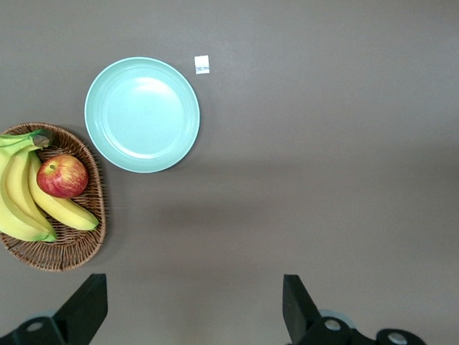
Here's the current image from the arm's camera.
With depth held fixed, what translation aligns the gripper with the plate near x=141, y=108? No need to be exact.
Move 12cm left and 13cm up to align with the plate near x=141, y=108.

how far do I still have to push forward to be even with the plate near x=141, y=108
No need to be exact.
Still 38cm.

